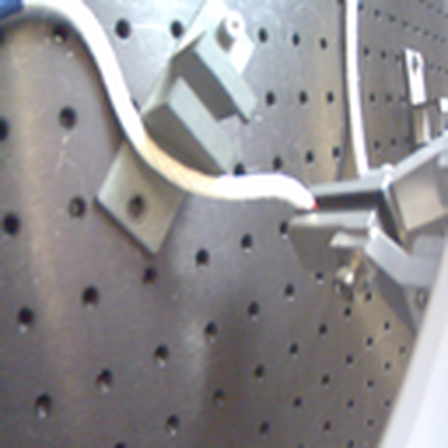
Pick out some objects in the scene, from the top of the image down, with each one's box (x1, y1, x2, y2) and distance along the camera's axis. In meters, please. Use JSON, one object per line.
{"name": "white cable", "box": [24, 0, 315, 210], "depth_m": 0.134}
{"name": "white cable", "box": [346, 0, 368, 175], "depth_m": 0.220}
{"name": "gray metal bracket", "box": [98, 0, 256, 252], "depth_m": 0.133}
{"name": "gray metal bracket", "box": [406, 49, 430, 147], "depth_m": 0.274}
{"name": "small metal plate", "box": [406, 49, 427, 105], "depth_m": 0.274}

